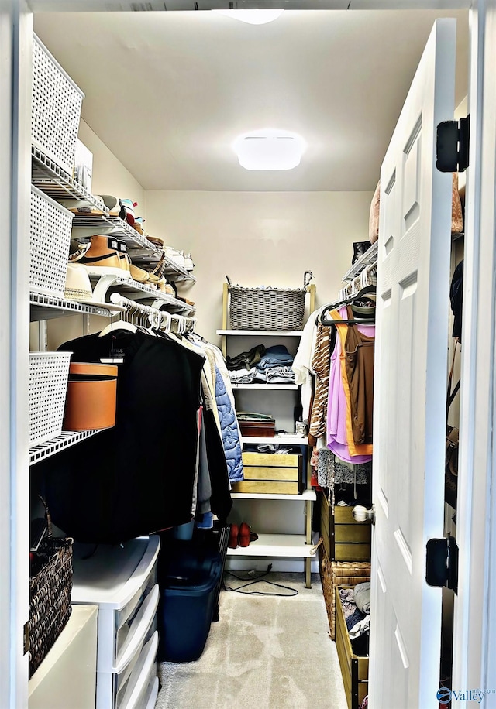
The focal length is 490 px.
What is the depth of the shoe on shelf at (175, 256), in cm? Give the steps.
Edges: (164, 248), (184, 260)
Physical size ≈ 14.4 cm
Size in pixels = √((184 − 164)² + (260 − 248)²) = 23 px
Distance = focal length × physical size ÷ size in pixels = 490 × 14.4 ÷ 23 = 306.8 cm
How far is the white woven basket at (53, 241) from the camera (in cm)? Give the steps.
Edges: (50, 197), (49, 295)
Physical size ≈ 23.2 cm
Size in pixels = √((50 − 49)² + (295 − 197)²) = 98 px
Distance = focal length × physical size ÷ size in pixels = 490 × 23.2 ÷ 98 = 116.0 cm
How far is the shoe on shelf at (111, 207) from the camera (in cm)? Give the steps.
Edges: (95, 195), (125, 218)
Physical size ≈ 13.9 cm
Size in pixels = √((125 − 95)² + (218 − 195)²) = 38 px
Distance = focal length × physical size ÷ size in pixels = 490 × 13.9 ÷ 38 = 179.2 cm
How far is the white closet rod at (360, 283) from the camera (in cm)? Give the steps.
Edges: (339, 298), (376, 266)
Physical size ≈ 24.5 cm
Size in pixels = √((376 − 339)² + (298 − 266)²) = 49 px
Distance = focal length × physical size ÷ size in pixels = 490 × 24.5 ÷ 49 = 245.0 cm
